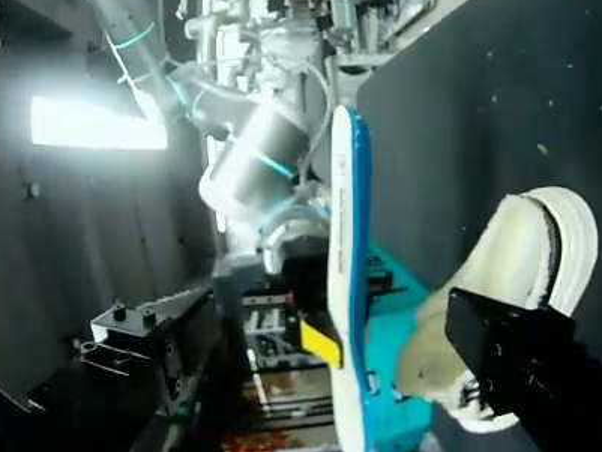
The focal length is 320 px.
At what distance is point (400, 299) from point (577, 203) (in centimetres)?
33.2

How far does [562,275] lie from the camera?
143 mm

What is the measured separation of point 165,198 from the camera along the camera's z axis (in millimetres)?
4571

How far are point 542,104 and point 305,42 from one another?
4342 millimetres

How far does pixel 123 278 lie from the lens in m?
3.42

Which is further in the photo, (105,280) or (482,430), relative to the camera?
(105,280)

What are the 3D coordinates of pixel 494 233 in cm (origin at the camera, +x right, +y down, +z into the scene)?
(13.5, 0.9, 19.4)

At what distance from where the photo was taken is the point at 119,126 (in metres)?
2.16

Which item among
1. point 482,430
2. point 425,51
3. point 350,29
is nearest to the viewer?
point 482,430

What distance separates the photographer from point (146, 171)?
3.96 meters

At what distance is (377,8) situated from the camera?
1977 mm

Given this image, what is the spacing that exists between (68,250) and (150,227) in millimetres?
1725

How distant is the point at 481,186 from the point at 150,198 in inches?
176.95

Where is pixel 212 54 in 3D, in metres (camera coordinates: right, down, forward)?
(-0.443, -0.799, 1.319)

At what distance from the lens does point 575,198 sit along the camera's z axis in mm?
153

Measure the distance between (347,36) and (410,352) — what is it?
311.1 centimetres

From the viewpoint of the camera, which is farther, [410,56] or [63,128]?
[63,128]

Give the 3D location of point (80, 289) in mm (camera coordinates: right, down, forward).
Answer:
(-2224, 706, 2595)

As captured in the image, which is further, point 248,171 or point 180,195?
point 180,195

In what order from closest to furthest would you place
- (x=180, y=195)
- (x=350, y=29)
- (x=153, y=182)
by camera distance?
(x=350, y=29), (x=153, y=182), (x=180, y=195)

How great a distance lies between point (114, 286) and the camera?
3219 mm

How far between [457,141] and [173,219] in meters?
5.04

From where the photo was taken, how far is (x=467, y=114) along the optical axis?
0.28 meters
